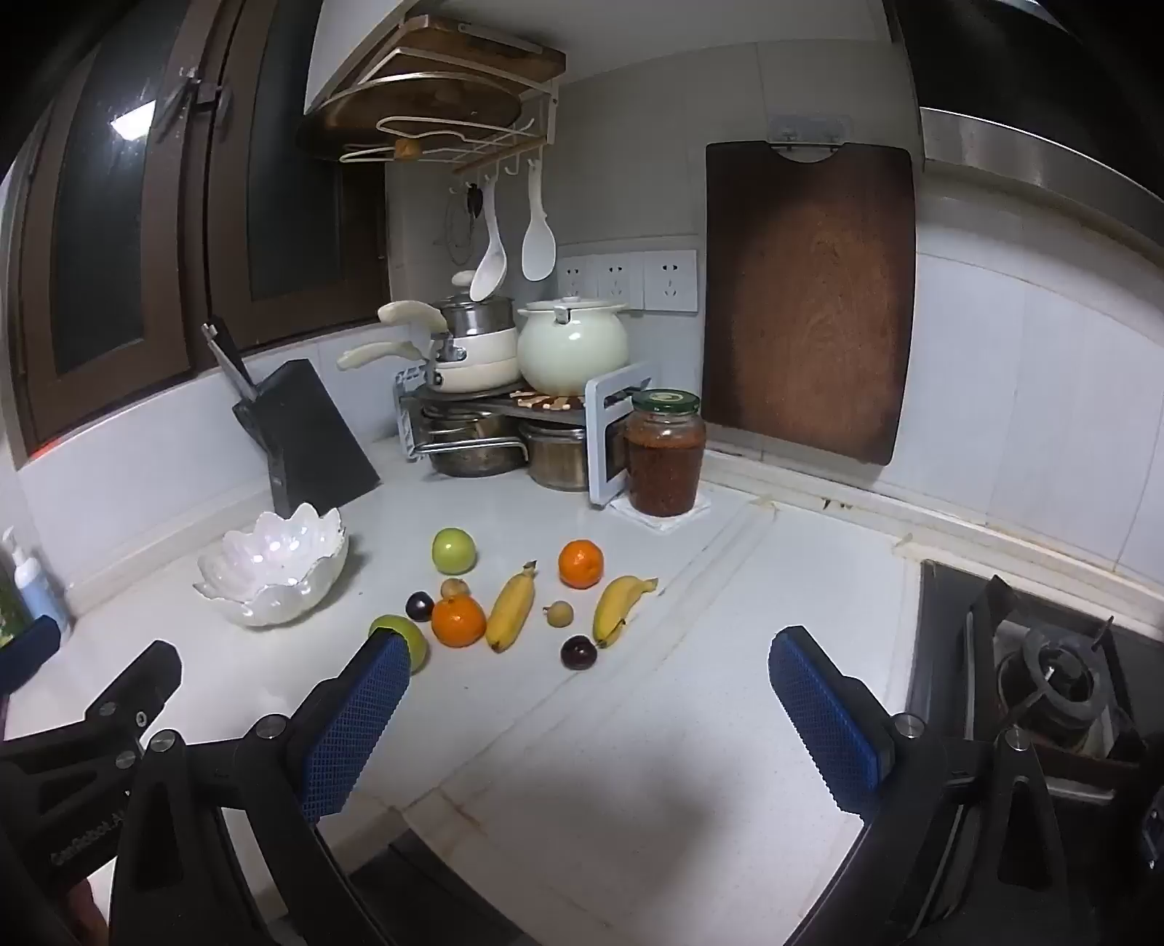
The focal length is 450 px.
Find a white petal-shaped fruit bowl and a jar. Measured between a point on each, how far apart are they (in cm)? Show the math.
White petal-shaped fruit bowl: pixel (300, 553), depth ≈ 46.6 cm
Jar: pixel (664, 428), depth ≈ 51.0 cm
Offset across the image ≈ 46.4 cm
Depth offset = 51.0 − 46.6 = 4.4 cm
Total distance = √(offset across the image² + depth offset²) = √(46.4² + 4.4²) = 46.6 cm
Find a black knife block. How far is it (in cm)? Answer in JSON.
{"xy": [317, 464], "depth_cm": 56.7}
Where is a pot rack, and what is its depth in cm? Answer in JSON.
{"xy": [482, 145], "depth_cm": 51.1}
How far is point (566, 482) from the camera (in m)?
0.631
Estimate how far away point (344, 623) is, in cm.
38.9
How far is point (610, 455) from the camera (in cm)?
56.3
